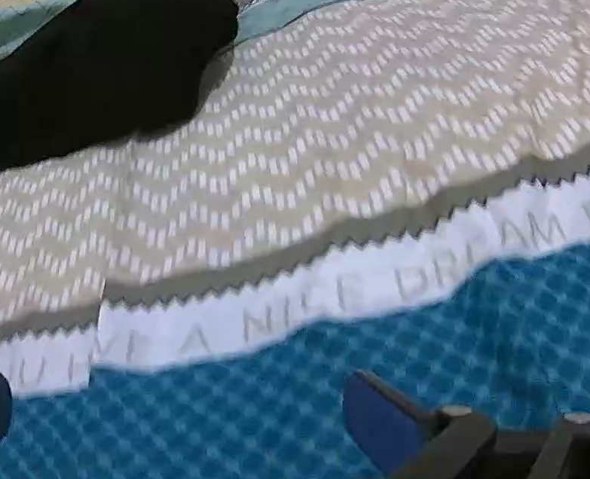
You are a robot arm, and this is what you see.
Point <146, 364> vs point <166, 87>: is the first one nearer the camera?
Yes
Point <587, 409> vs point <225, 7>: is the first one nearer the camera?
Yes
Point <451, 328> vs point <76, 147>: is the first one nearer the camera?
Yes
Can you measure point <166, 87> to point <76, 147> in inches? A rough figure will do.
Roughly 4 in
